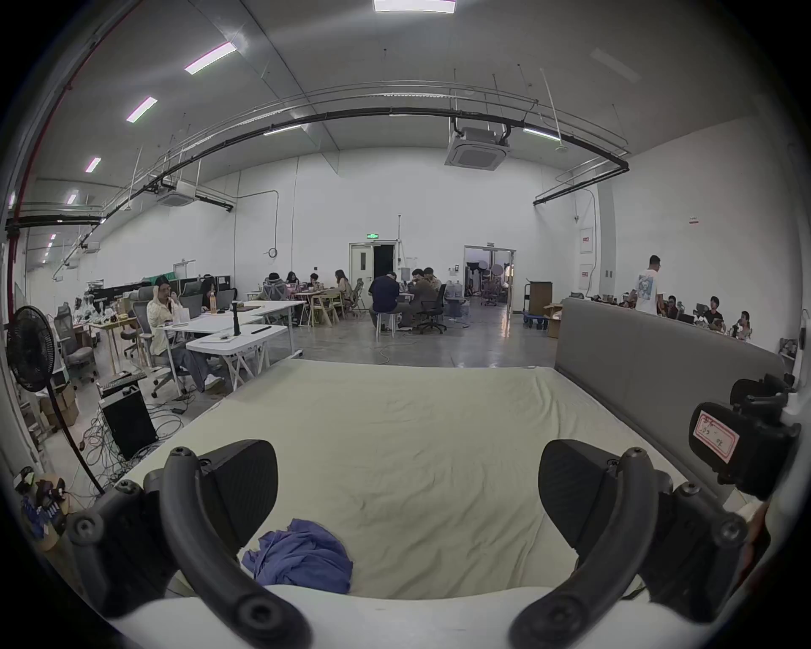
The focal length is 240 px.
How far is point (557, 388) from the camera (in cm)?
119.6
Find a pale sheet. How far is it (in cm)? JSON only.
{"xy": [415, 465], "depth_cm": 70.6}
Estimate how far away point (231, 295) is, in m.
2.33
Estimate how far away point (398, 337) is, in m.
4.36
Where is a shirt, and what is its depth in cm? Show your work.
Position in the image: (384, 291)
Endpoints: (384, 275), (384, 312)
Span in the image = 312 − 275 = 37 px
Real span ≈ 62.9 cm
Depth = focal length × real span / span in the image = 240 × 62.9 / 37 = 408.0 cm
